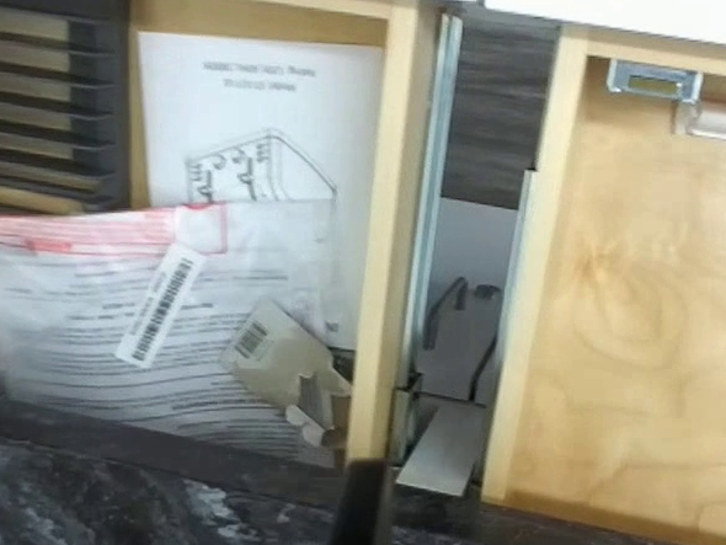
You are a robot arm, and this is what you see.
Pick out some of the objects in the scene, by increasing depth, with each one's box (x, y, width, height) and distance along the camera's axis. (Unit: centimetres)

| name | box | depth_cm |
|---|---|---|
| white paper sheet | [138, 32, 245, 316] | 52.2 |
| torn cardboard piece | [220, 300, 131, 148] | 56.2 |

